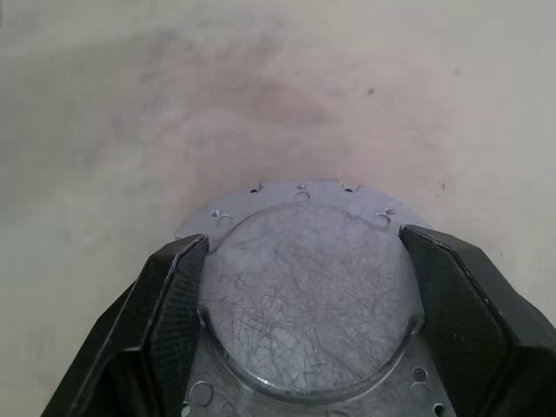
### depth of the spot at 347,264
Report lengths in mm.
96 mm

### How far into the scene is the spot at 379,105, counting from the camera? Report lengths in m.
0.178 m

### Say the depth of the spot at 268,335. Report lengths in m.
0.084 m

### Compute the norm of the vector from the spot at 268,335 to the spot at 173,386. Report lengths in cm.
2.5 cm

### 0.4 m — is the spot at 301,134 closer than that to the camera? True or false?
true

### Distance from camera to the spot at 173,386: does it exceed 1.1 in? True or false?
true

